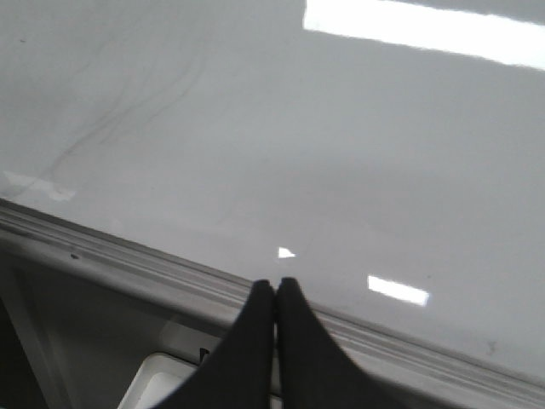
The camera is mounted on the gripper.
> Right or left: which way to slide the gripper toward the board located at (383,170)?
Right
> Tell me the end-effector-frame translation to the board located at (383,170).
Right: 1.7 inches; up: 0.8 inches; forward: 2.4 inches
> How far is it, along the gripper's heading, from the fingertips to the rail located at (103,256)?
Roughly 2.0 inches
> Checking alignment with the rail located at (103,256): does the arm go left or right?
Left
